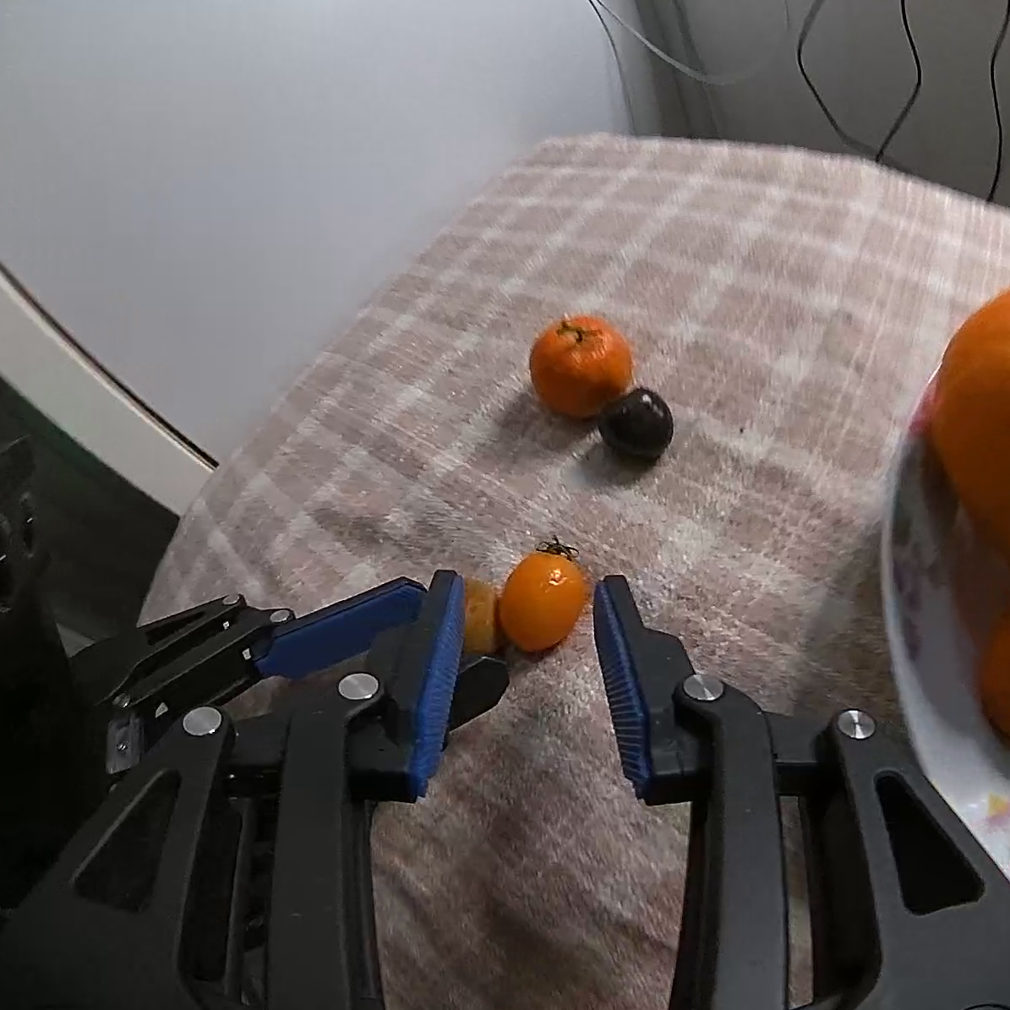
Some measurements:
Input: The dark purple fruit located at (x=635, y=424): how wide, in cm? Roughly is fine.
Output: 2 cm.
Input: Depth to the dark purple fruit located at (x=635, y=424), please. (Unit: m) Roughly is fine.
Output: 0.17 m.
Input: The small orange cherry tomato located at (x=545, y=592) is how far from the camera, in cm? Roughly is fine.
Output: 14 cm.
